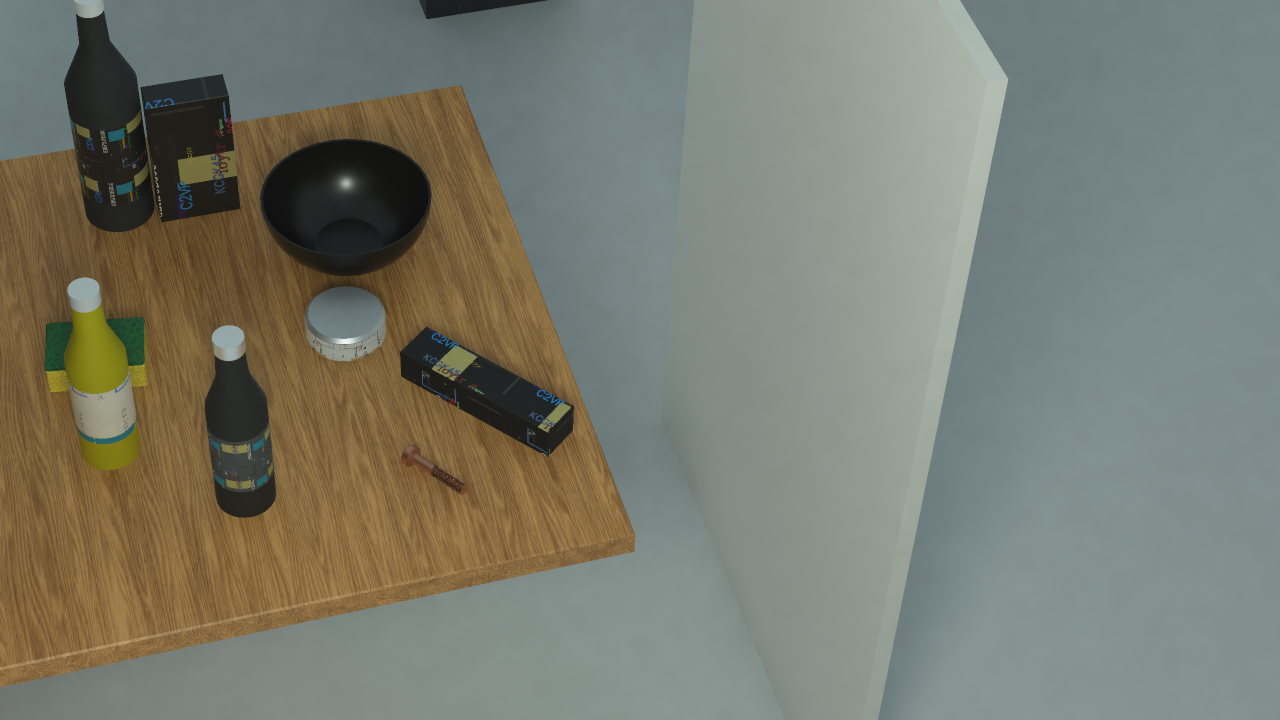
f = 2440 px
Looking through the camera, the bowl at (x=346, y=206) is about 2.73 meters away.
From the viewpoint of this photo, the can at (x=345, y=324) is 2.57 meters away.
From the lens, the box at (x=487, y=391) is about 2.51 meters away.
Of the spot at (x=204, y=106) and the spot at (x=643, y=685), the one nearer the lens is the spot at (x=204, y=106).
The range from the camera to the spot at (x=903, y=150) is 2.33 meters.
